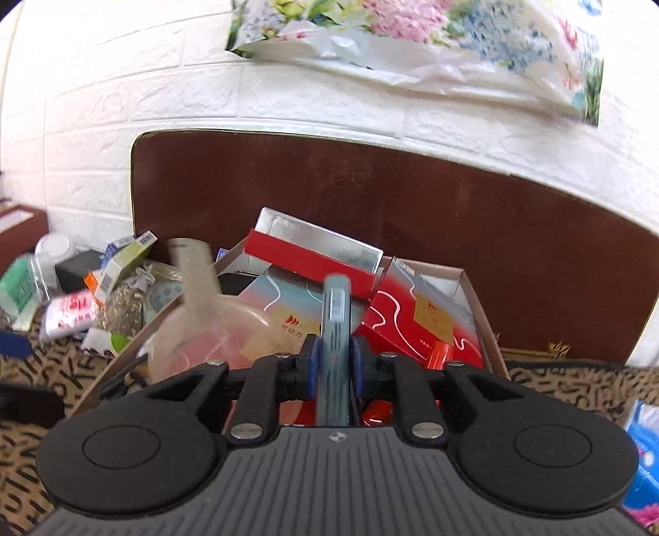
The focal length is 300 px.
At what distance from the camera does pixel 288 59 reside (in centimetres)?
29.4

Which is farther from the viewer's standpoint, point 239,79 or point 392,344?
point 239,79

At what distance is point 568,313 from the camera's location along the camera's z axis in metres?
0.342

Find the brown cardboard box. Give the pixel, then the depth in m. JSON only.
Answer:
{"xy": [468, 291], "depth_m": 0.304}

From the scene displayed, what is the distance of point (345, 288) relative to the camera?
152mm

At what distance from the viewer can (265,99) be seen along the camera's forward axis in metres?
0.327

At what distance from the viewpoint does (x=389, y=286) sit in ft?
0.764

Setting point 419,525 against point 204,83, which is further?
point 204,83

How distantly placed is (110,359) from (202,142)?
29.2 centimetres

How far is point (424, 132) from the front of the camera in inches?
12.71

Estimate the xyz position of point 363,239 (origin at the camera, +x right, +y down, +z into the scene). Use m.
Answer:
(0.028, -0.033, 0.353)

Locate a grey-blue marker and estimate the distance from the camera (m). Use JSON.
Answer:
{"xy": [336, 325], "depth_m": 0.136}

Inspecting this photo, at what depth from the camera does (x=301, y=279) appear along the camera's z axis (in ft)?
0.781

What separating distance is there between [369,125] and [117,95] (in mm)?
398

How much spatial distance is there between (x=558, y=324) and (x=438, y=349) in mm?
327

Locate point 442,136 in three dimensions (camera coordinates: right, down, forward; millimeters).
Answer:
(120, -152, 322)

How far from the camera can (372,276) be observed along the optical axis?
21.5cm

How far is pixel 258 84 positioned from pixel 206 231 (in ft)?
0.663

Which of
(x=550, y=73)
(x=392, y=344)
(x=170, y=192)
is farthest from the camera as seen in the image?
(x=170, y=192)
